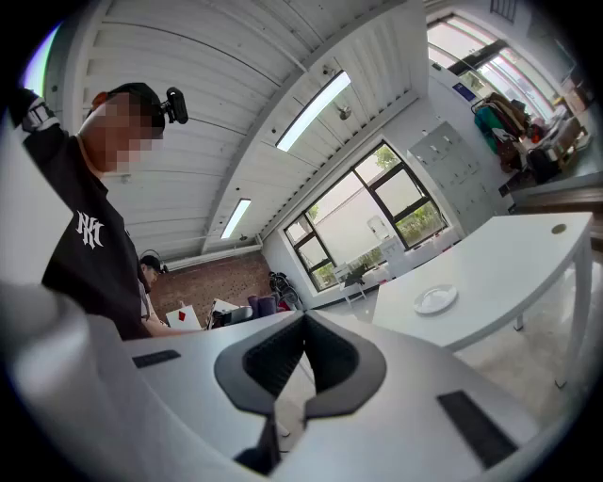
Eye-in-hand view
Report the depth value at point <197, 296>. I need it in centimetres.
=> 276.9 centimetres.
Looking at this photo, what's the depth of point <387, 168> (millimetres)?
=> 2626 millimetres.
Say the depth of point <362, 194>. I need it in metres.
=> 3.022 metres.
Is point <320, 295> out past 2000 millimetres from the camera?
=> Yes.
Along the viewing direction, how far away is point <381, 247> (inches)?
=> 90.6 inches.
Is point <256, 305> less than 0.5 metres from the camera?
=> Yes.
